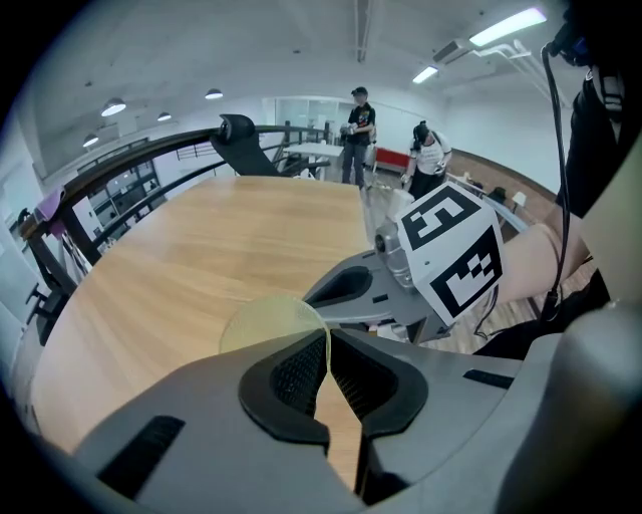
How much distance separates the camera from the black chair seen at x=238, y=141?
From the viewpoint of this photo, the black chair seen at x=238, y=141 is 28.1 in away.
Checking: how far is point x=271, y=264 from the black chair seen at x=238, y=141?
The direct distance between point x=271, y=264 and the black chair seen at x=238, y=141 works out to 36.9 in.
Judging by depth only, is point x=231, y=297 nearer to the viewer than point x=202, y=328?
No
Less than 6 in between the lens and point x=271, y=264?
No
how far is point x=185, y=247 from point x=231, y=297 in real life
The actual distance between point x=231, y=297 and point x=185, y=247 is close to 8.2 in.
